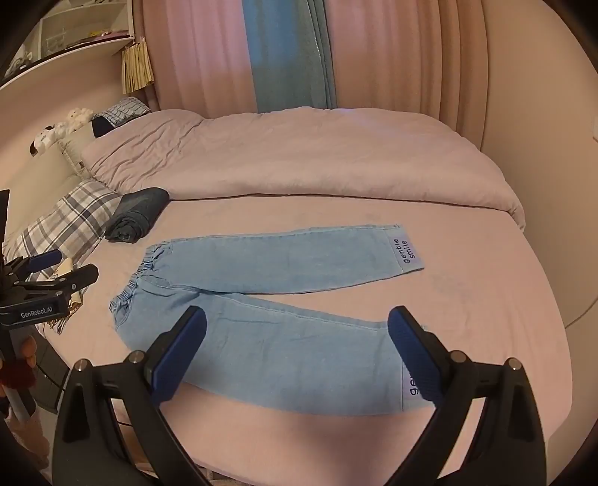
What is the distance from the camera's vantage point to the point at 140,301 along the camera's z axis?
0.426 metres

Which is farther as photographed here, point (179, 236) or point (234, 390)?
point (179, 236)

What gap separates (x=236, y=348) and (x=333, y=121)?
0.958 meters

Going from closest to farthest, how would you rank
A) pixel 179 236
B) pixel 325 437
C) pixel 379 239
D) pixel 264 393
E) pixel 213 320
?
pixel 325 437 → pixel 264 393 → pixel 213 320 → pixel 379 239 → pixel 179 236

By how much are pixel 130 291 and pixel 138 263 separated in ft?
0.372

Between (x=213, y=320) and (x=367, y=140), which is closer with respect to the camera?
(x=213, y=320)

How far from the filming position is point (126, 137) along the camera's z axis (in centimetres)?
81.7

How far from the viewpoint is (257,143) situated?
0.838 meters

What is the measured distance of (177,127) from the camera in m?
1.023

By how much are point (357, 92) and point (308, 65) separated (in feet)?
0.996

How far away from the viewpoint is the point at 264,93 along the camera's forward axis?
1.142 m

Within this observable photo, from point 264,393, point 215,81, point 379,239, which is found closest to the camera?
point 264,393

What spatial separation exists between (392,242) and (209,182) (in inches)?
22.16

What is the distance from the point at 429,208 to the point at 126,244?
2.991ft

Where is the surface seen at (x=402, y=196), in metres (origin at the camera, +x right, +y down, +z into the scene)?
(0.270, -0.132, 0.575)

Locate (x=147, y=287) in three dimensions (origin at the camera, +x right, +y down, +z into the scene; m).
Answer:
(-0.358, 0.098, 0.447)

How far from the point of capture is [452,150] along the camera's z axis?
0.633 m

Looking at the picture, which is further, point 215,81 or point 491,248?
point 215,81

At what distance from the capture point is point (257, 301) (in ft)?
1.350

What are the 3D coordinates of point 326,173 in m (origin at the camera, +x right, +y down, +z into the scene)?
(0.067, -0.193, 0.605)

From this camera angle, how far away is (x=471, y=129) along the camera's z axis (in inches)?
36.77

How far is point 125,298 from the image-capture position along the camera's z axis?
0.423m

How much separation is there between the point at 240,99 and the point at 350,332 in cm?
140.6
